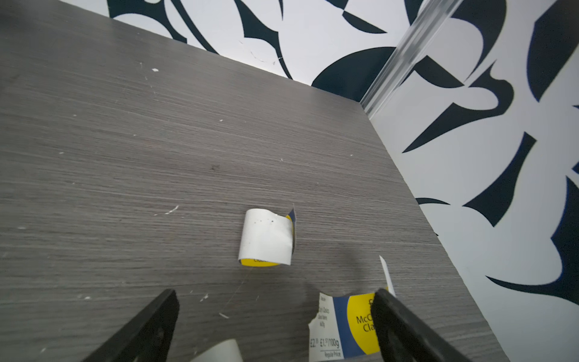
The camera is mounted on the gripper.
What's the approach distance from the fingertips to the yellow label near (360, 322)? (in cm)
3.6 cm
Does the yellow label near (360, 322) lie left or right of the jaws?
right
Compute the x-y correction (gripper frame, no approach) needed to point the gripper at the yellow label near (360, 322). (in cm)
right 6.4 cm / down 7.6 cm
